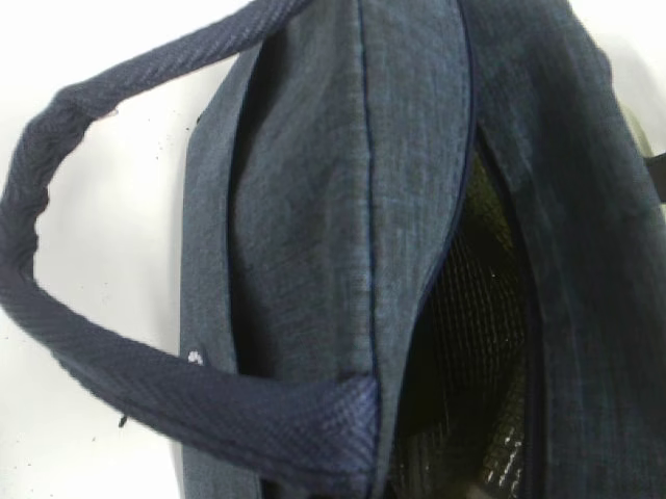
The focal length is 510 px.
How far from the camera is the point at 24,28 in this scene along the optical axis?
340 mm

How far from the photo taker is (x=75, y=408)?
28.3cm

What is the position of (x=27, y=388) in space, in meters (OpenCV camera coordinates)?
(-0.165, 0.084, 0.280)

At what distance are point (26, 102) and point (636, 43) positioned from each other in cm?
51.3

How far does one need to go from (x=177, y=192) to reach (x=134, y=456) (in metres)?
0.157

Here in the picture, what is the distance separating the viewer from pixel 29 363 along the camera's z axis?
0.284 metres

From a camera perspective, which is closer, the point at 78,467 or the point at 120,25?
the point at 78,467

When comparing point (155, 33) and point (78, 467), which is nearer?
point (78, 467)

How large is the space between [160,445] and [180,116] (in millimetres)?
206

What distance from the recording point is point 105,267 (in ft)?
1.012

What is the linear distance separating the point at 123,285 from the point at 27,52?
16.8 centimetres

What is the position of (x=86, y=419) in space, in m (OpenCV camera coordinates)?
(-0.135, 0.102, 0.283)

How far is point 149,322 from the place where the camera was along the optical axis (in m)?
0.305

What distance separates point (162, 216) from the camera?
325mm

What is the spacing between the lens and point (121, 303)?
0.305 m

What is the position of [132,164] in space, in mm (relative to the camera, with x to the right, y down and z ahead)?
(-129, -44, 331)

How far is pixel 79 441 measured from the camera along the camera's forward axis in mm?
279

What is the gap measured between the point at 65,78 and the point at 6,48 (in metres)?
0.041

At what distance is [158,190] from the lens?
329 mm

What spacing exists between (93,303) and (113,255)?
30 mm
